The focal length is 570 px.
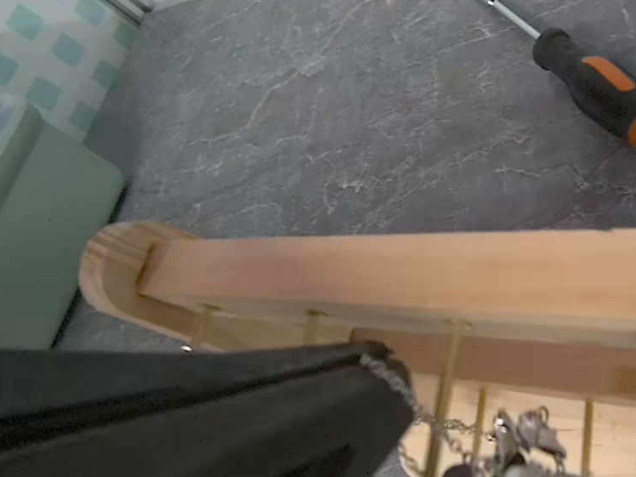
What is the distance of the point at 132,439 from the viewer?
0.091m

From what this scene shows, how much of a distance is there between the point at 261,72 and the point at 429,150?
0.776 feet

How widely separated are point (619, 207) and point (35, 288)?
1.611ft

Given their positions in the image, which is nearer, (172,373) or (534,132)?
(172,373)

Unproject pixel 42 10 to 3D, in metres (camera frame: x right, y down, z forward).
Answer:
(-0.315, -0.262, 0.793)

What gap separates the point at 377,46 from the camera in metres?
0.465

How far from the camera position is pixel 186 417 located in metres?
0.095

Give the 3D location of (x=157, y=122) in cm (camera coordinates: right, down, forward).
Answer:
(-15.5, -11.6, 65.7)

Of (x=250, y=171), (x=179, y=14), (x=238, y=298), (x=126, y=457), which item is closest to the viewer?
(x=126, y=457)

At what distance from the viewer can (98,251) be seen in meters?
0.184

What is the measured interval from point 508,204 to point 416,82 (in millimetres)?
136

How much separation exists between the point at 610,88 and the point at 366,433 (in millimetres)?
239

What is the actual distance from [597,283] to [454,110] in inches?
11.88

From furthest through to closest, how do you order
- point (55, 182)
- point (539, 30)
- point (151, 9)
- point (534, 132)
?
point (151, 9), point (55, 182), point (539, 30), point (534, 132)

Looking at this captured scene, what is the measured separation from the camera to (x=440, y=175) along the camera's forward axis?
37.0 cm

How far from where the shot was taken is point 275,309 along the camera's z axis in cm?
15.7

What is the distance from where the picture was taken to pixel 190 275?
0.175 meters

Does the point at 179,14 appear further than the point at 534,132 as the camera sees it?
Yes

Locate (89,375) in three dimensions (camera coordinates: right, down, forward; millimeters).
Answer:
(-31, 18, 99)

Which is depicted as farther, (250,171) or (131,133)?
(131,133)

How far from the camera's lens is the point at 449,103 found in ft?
1.277

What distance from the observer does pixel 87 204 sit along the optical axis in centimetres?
60.1

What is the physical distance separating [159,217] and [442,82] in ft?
0.973
